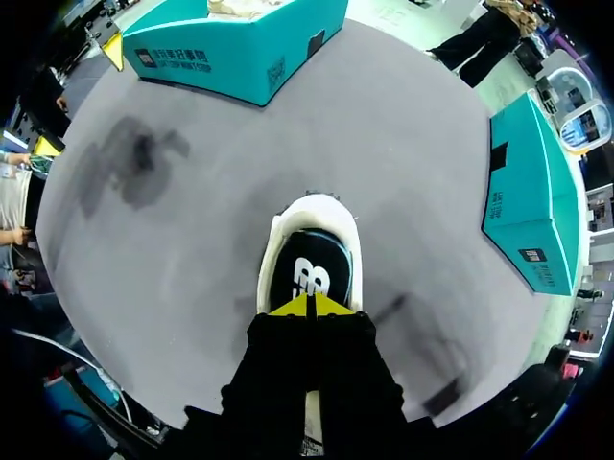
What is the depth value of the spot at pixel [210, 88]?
Roughly 23.8 cm

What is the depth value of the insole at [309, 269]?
Roughly 15.3 cm

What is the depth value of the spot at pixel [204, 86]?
Roughly 23.6 cm

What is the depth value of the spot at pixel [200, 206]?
Roughly 22.4 cm

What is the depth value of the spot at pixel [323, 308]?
Roughly 9.0 cm

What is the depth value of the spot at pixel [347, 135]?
Roughly 25.0 cm

